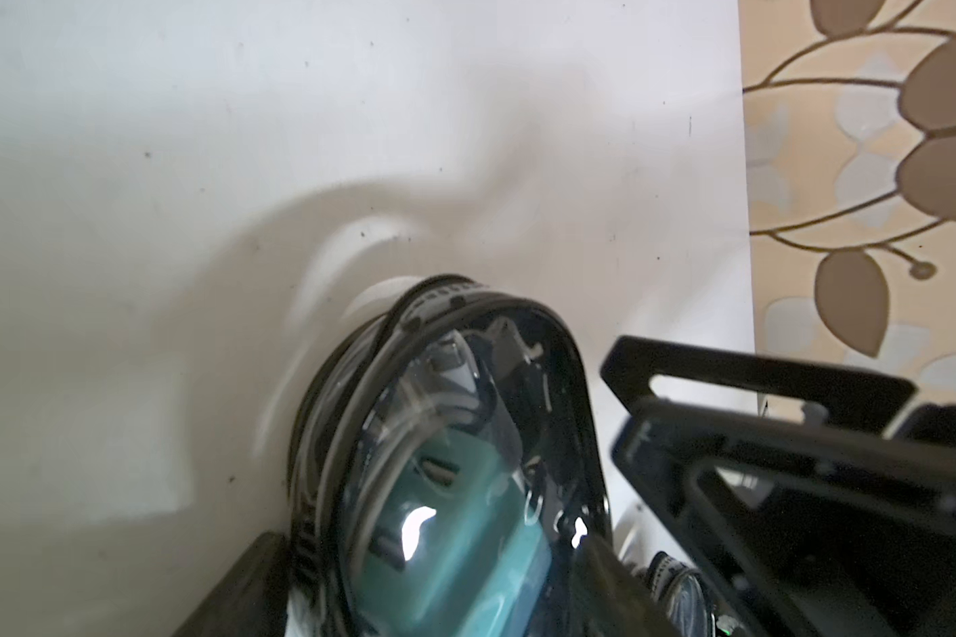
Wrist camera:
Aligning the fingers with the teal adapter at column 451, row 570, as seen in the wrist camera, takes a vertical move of six millimetres down.
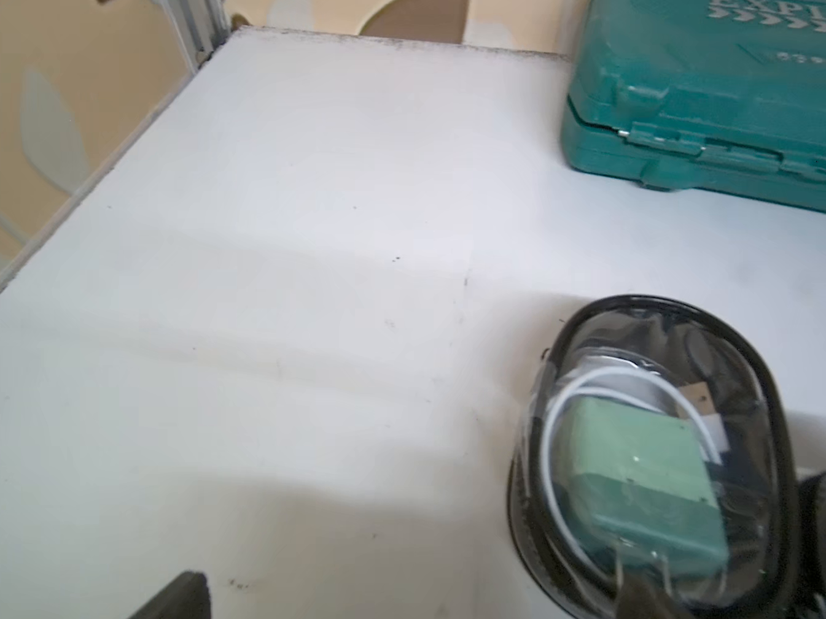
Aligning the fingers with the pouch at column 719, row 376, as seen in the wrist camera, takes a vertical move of twenty millimetres up.
